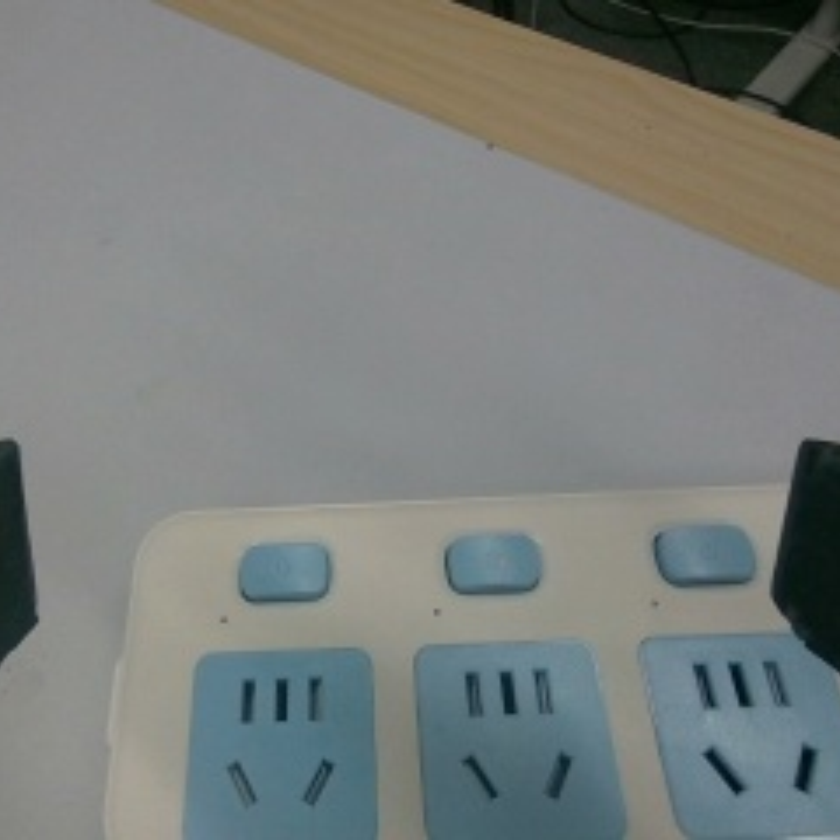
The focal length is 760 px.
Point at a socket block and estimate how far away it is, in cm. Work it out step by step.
Pixel: (519, 778)
Edge pixels: (422, 745), (611, 738)
Span in the image = sqrt((611 - 422)**2 + (745 - 738)**2) = 189 px
Actual span ~ 3.3 cm
Depth = focal length * actual span / span in the image = 760 * 3.3 / 189 = 13.3 cm
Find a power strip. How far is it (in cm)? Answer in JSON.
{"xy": [418, 670], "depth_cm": 14.3}
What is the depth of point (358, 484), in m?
0.198
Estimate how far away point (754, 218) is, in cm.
26.4
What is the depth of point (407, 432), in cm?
20.6
